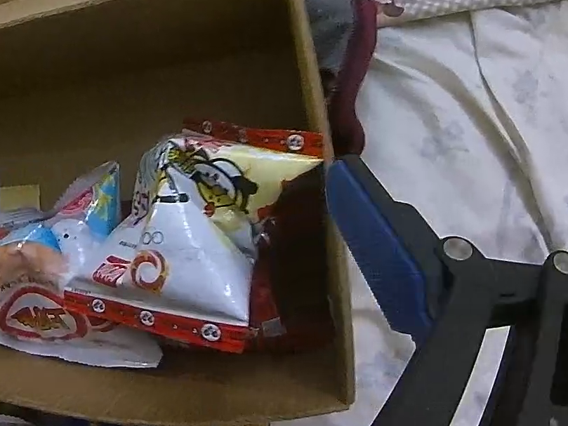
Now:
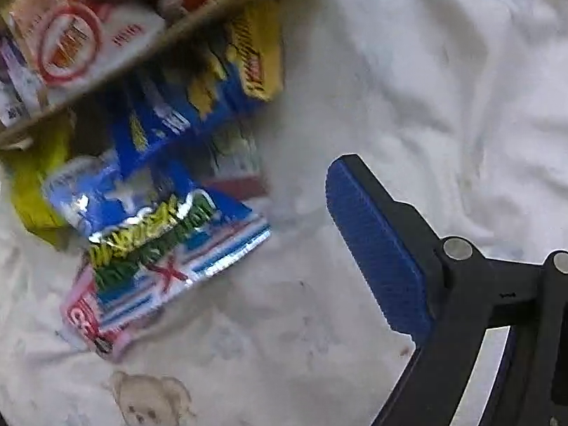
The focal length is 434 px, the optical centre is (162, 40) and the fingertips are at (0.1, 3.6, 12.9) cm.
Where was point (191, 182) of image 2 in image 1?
out of view
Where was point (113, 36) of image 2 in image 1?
[98, 338]
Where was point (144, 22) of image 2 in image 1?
[141, 350]
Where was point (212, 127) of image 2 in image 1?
out of view
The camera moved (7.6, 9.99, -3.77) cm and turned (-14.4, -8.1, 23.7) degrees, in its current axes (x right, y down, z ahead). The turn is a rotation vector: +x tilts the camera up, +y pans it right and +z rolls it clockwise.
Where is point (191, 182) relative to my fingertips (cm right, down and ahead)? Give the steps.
Match in image 1: out of view, so can't triangulate
Depth by eye ≈ 21.4 cm
Right of the camera ≈ 1.5 cm
Down from the camera ≈ 7.3 cm
Offset = (right, down, depth) − fingertips = (1.5, 7.3, 21.4) − (0.1, 3.6, 12.9) = (1.4, 3.7, 8.5) cm
Is that point where the fingertips would close? no
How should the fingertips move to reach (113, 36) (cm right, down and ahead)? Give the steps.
Match in image 1: (98, 338)
Lens distortion: too large to triangulate
Depth by eye ≈ 24.4 cm
Right of the camera = (x − centre x) × depth ÷ focal length = (113 − 162) × 24.4 ÷ 434 = -2.8 cm
Down from the camera = (y − centre y) × depth ÷ focal length = (36 − 40) × 24.4 ÷ 434 = -0.2 cm
Offset = (right, down, depth) − fingertips = (-2.8, -0.2, 24.4) − (0.1, 3.6, 12.9) = (-2.9, -3.8, 11.5) cm
Is that point where the fingertips would close? no
